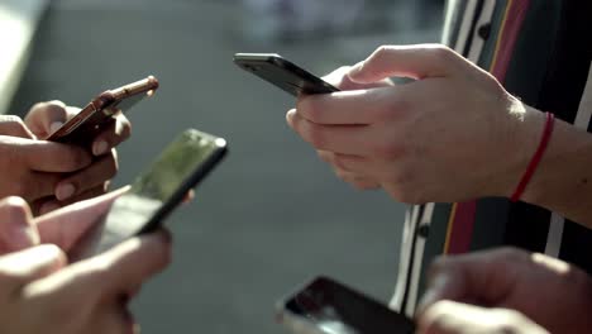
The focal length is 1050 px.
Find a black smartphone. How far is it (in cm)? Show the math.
Pixel: (154, 192)
Edge pixels: (71, 259), (219, 137)
Span in the image = sqrt((219 - 71)^2 + (259 - 137)^2) = 192 px
Actual span: about 11.1 cm
Distance = focal length * actual span / span in the image = 1050 * 11.1 / 192 = 60.7 cm
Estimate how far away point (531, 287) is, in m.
0.566
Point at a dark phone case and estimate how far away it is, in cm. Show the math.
Pixel: (103, 113)
Edge pixels: (51, 141), (154, 77)
Span in the image = sqrt((154 - 51)^2 + (141 - 77)^2) = 121 px
Actual span: about 8.8 cm
Distance = focal length * actual span / span in the image = 1050 * 8.8 / 121 = 76.4 cm
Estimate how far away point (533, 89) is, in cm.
78.9
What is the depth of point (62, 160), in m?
0.780
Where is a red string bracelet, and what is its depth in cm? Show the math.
Pixel: (535, 158)
Edge pixels: (515, 201), (554, 115)
Span in the image = sqrt((554 - 515)^2 + (201 - 115)^2) = 94 px
Actual span: about 6.3 cm
Distance = focal length * actual span / span in the image = 1050 * 6.3 / 94 = 70.4 cm
